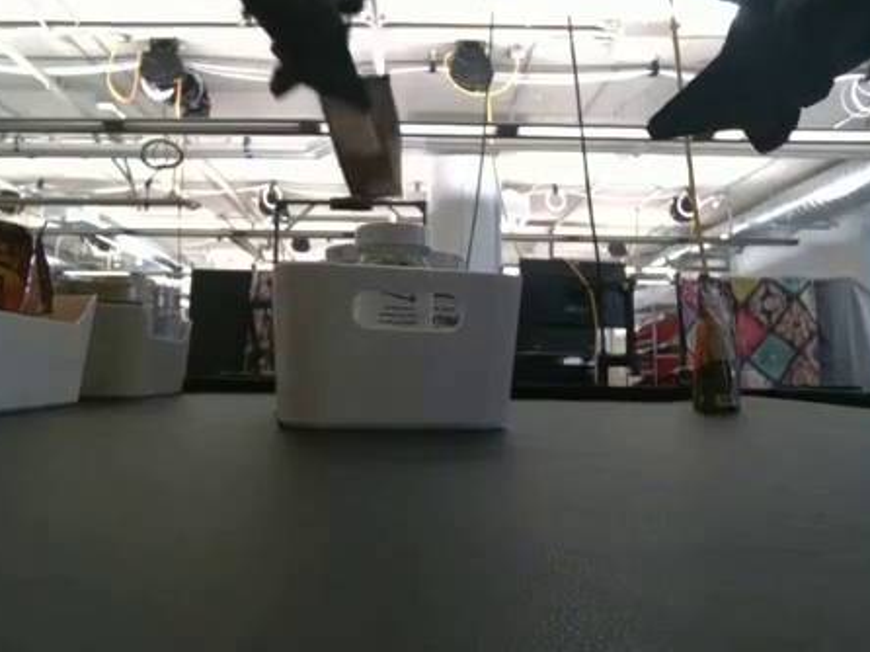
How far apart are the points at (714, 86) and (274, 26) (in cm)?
37.8
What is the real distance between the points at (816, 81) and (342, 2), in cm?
41.0
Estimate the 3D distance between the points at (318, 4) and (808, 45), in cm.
34.2
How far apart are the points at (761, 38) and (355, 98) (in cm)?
34.5
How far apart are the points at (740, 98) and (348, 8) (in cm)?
39.2
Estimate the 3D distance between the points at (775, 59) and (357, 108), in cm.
35.3
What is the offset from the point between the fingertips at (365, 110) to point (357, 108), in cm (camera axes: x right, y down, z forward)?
-0.7, 0.0, -0.7
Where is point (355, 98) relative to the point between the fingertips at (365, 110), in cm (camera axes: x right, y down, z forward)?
-0.9, -0.8, -1.0
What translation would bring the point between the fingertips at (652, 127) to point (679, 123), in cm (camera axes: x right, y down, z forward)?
1.2, 0.1, -1.3
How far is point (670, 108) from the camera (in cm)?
40.2
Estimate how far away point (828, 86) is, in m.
0.390
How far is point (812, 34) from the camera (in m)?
0.362
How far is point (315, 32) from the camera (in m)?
0.567
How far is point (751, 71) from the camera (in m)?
0.383
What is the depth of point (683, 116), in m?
0.398
